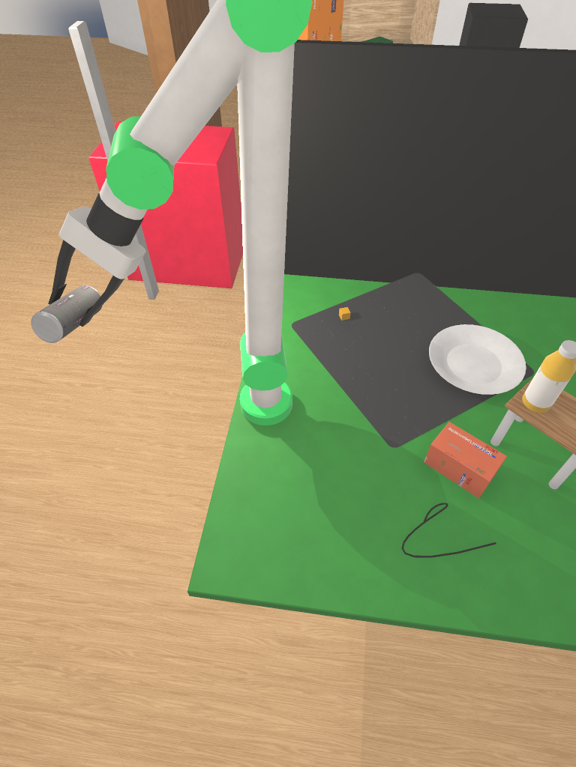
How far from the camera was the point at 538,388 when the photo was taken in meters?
0.883

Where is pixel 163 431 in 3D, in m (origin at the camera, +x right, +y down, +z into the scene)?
(-0.477, 0.185, 1.888)

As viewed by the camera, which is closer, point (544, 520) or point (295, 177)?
point (544, 520)

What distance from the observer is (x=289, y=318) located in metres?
1.266

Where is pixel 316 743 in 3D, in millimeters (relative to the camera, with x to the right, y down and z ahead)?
(73, 930, 1277)

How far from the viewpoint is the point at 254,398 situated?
103.3cm

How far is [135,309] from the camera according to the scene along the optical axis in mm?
2323

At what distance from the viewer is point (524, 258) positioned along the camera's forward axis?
4.835 feet

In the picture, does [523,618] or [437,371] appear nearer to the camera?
[523,618]

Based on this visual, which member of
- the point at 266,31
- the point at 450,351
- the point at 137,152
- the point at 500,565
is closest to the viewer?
the point at 266,31

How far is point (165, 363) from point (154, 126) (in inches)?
61.09

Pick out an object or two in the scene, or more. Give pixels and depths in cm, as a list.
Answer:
- can (64,314): 78.2 cm
- box (464,459): 92.3 cm

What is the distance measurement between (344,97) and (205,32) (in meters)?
0.763

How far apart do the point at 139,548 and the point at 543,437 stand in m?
1.237

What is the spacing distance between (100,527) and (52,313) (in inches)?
43.03

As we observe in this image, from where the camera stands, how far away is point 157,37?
74.17 inches

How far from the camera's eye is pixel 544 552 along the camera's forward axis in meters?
0.881

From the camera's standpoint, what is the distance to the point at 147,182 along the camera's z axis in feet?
2.167
